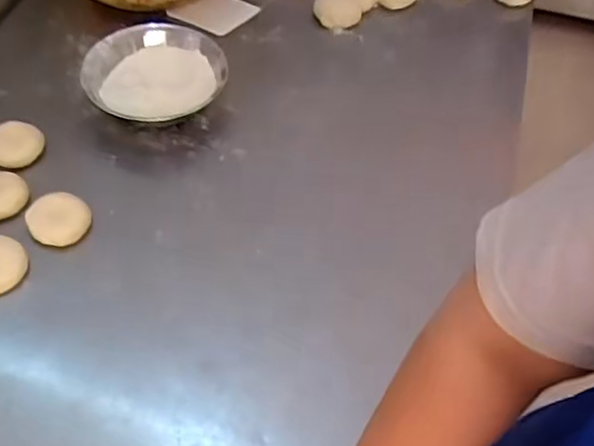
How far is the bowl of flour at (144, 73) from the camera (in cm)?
84.4
